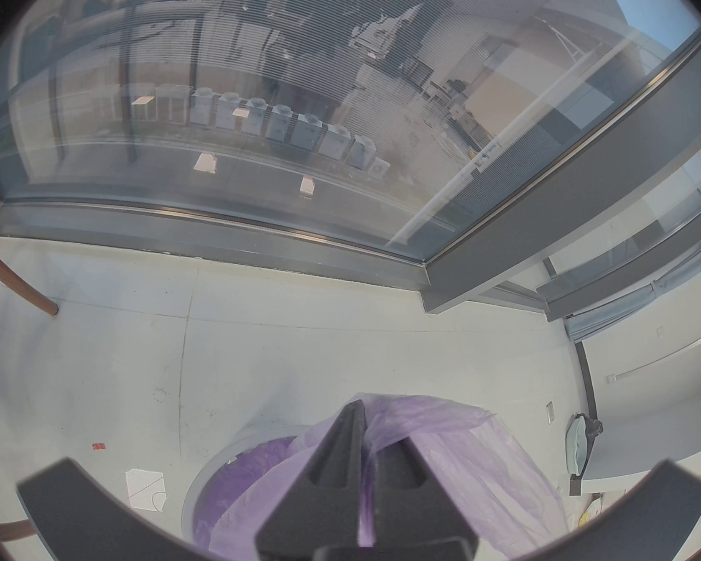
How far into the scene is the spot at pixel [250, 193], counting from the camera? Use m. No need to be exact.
~0.42 m

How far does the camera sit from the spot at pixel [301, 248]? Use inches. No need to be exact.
~20 in

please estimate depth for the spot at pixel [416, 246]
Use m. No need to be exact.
~0.61 m

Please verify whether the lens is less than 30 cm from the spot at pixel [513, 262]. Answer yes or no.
No

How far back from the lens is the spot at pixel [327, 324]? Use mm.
~502 mm

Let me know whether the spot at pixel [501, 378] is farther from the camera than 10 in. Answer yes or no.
Yes

